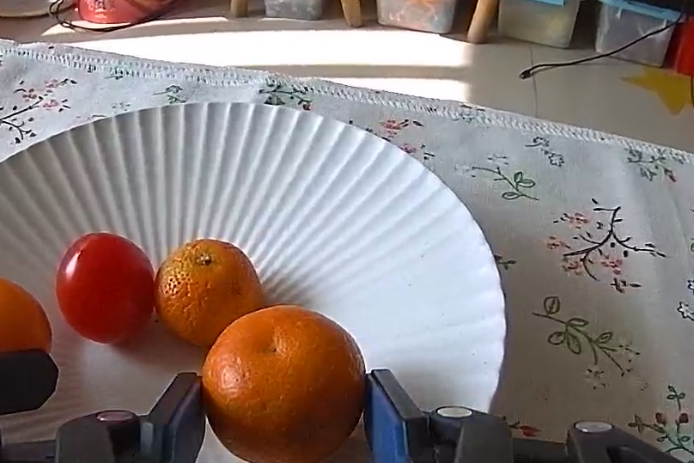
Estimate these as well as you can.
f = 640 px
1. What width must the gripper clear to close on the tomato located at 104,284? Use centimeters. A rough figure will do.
3 cm or so.
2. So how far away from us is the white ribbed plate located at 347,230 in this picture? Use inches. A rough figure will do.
Depth: 9 in.
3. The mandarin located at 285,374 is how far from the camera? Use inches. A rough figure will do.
Depth: 5 in.
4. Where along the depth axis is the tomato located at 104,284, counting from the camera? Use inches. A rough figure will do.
Looks like 8 in.
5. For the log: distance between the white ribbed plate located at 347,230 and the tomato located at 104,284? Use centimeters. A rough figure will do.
My estimate is 9 cm.
